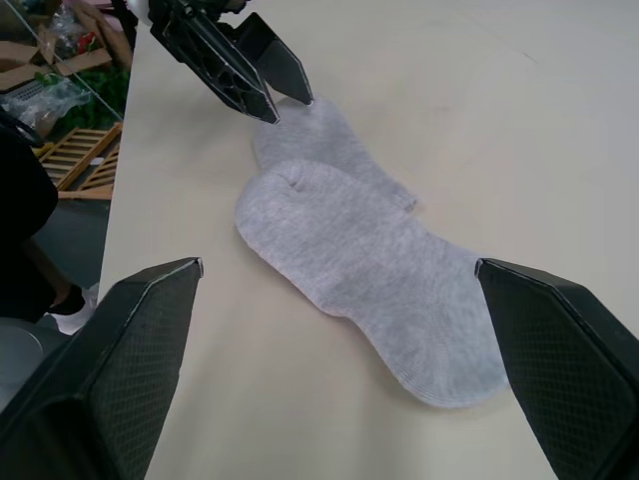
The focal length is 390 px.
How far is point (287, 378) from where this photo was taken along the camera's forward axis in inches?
6.82

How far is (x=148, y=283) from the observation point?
0.073 meters

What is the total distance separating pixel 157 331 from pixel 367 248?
13.9cm

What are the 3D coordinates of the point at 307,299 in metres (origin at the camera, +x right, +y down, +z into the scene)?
(-0.007, 0.031, 0.197)

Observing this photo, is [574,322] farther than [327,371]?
No

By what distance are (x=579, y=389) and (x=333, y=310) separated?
0.418 feet

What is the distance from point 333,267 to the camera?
0.648 feet

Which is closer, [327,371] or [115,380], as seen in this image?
[115,380]

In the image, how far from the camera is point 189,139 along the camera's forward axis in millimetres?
311

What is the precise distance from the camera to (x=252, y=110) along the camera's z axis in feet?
0.803

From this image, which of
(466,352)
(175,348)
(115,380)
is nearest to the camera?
(115,380)

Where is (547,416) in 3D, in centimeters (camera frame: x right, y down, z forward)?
(4.3, 3.4, 7.2)

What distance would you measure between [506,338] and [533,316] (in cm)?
1.4

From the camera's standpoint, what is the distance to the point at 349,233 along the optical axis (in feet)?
0.682

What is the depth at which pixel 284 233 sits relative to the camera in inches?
8.28

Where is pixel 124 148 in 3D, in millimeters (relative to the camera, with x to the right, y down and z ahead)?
(-158, -72, 313)

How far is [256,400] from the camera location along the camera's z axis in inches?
6.63

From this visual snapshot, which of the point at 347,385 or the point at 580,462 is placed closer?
the point at 580,462

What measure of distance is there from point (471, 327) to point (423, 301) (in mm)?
24

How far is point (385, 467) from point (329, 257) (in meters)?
0.096

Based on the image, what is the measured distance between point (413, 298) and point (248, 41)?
7.84 inches

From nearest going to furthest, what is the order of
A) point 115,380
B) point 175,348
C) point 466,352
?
point 115,380 → point 175,348 → point 466,352

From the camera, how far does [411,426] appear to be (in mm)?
154
